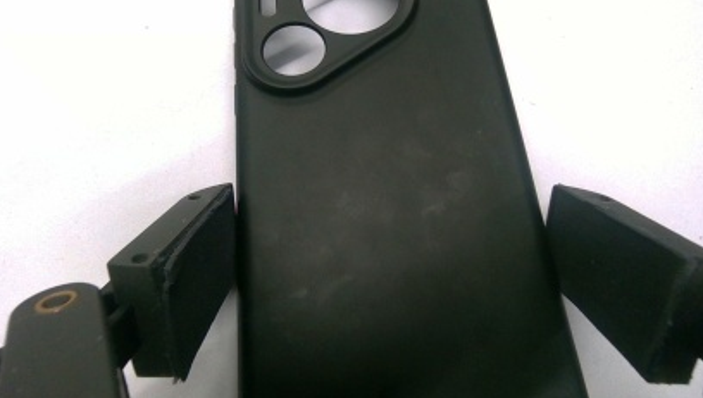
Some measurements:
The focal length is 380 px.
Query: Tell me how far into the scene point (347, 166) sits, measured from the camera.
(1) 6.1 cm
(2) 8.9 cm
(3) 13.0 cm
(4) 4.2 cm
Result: (2)
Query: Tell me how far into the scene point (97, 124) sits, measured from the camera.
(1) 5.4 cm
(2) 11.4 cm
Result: (2)
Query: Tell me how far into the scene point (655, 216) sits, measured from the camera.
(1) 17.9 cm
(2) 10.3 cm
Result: (2)
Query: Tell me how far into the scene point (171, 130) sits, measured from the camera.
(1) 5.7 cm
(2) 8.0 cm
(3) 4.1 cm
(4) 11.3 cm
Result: (4)
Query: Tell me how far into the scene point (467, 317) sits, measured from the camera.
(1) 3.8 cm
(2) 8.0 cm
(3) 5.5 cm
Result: (2)
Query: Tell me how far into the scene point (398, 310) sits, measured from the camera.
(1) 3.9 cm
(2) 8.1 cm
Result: (2)
